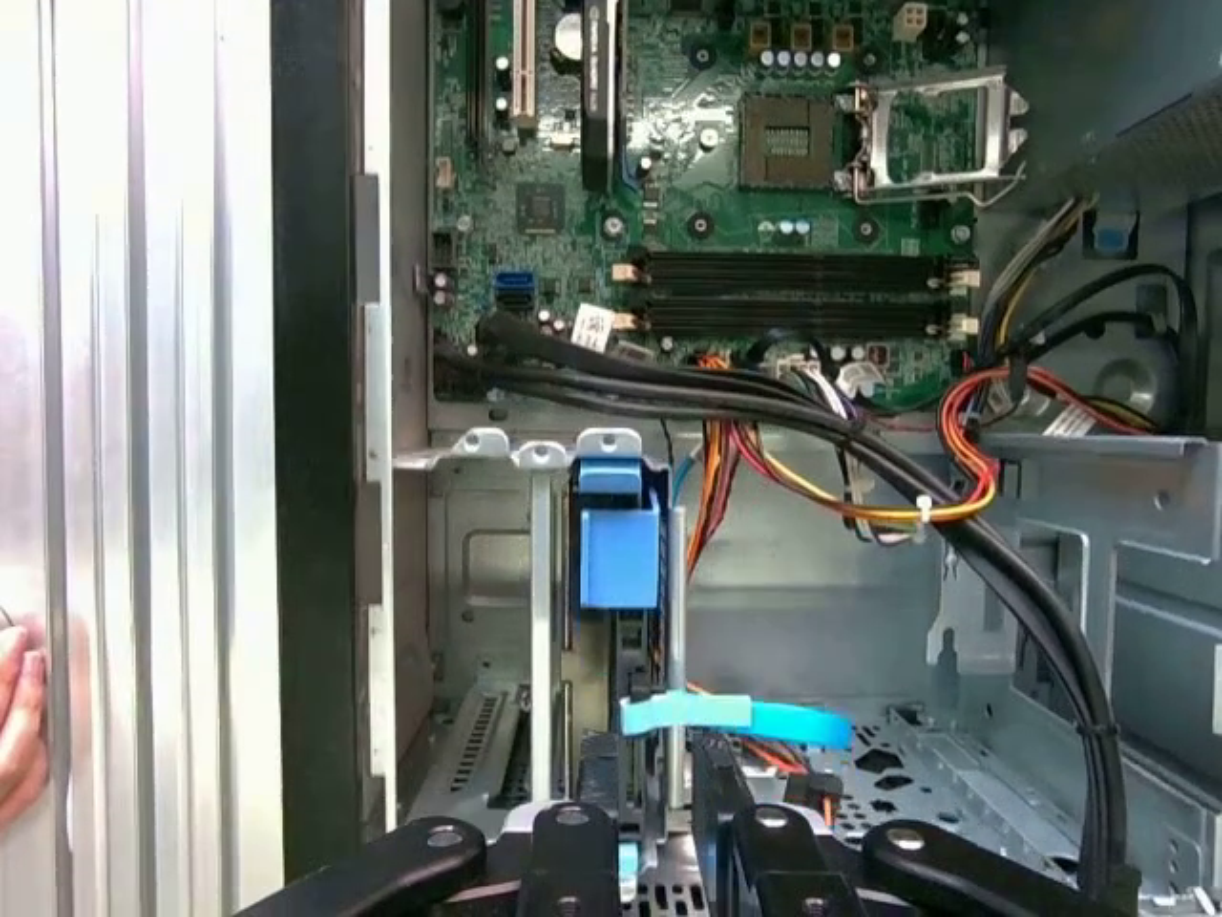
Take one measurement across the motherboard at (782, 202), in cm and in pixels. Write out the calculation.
Actual size ≈ 24.3 cm
Opposite edges: (432, 200), (973, 204)
Size in pixels = sqrt((973 - 432)^2 + (204 - 200)^2) = 541 px
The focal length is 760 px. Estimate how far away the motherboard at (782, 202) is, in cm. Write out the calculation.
Depth = focal length * actual size / size in pixels = 760 * 24.3 / 541 = 34.1 cm
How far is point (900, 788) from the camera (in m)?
0.296
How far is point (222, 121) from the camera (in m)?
0.347
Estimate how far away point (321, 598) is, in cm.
18.6
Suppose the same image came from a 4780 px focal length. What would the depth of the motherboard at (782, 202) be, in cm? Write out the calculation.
Depth = focal length * actual size / size in pixels = 4780 * 24.3 / 541 = 214.7 cm
